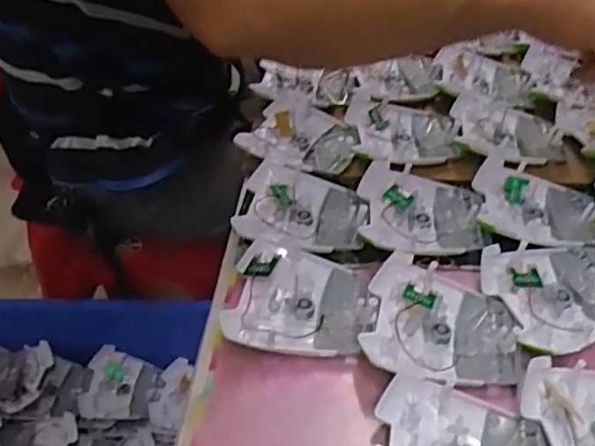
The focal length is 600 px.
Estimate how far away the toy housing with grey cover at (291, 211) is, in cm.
51.2
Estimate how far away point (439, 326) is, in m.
0.42
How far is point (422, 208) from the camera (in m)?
0.49
